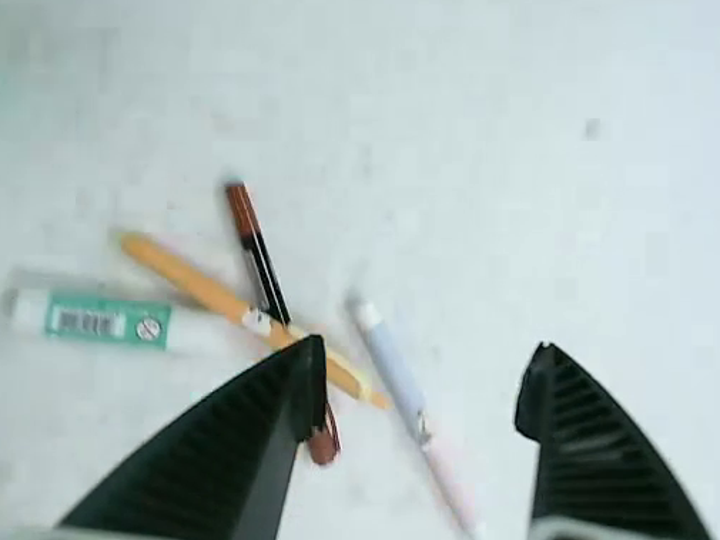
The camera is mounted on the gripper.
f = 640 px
What's the straight distance from point x=33, y=234 over to the glue stick @ x=94, y=319? Roughly is fine.
~5 cm
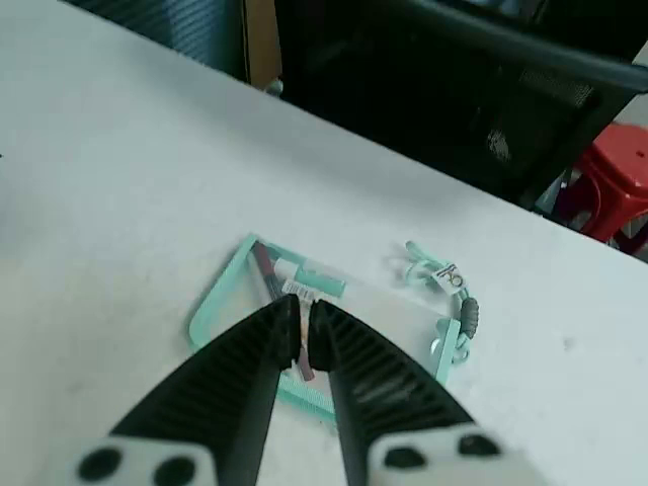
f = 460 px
What's the straight distance from the red stool @ x=619, y=172 over to the pouch @ x=208, y=305? Roughly is fine.
~100 cm
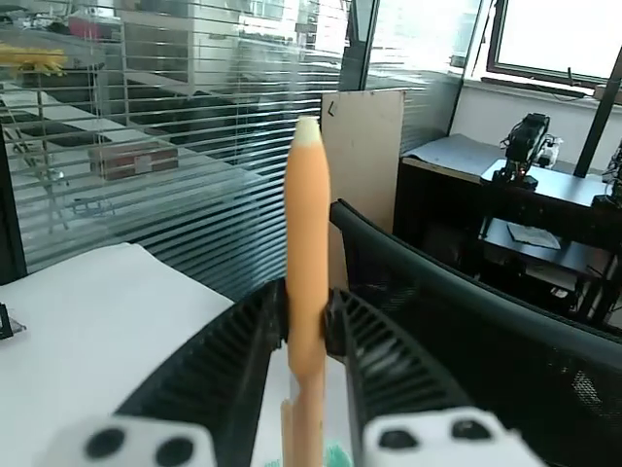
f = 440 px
What's the straight distance from the orange pencil @ x=307, y=213 over to point x=58, y=287? Roughly is fine.
~70 cm
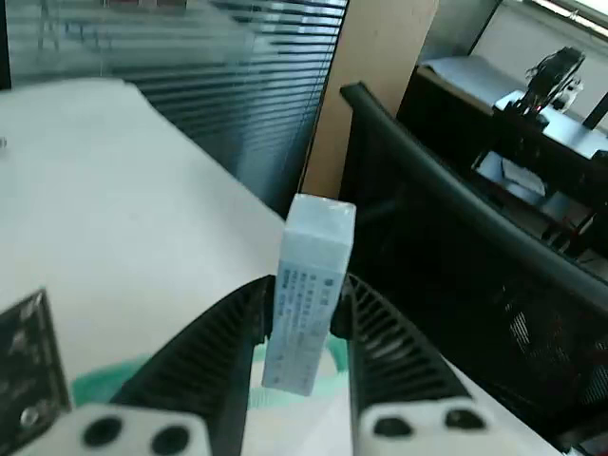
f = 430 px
What's the straight distance from the eraser @ x=309, y=271 over to point x=9, y=382? Roughly is fine.
~32 cm
